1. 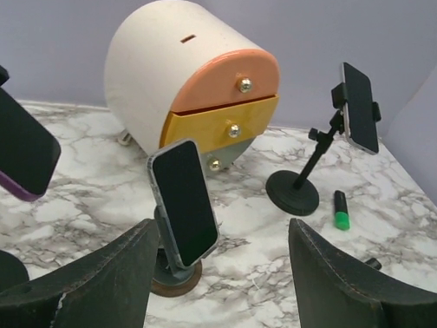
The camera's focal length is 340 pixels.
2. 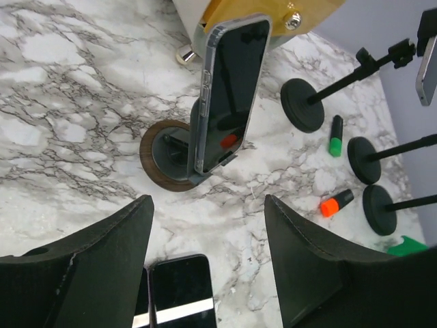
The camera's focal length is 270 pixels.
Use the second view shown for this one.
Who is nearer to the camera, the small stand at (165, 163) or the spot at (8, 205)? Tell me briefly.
The spot at (8, 205), I think.
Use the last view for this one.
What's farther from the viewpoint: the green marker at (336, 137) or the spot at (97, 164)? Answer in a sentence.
It's the green marker at (336, 137).
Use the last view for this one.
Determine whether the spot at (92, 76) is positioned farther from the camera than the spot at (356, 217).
No.
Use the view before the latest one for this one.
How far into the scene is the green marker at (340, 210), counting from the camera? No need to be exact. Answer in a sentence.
That's 66 centimeters.
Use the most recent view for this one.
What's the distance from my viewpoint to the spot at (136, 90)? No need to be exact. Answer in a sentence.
I'd say 34 centimeters.
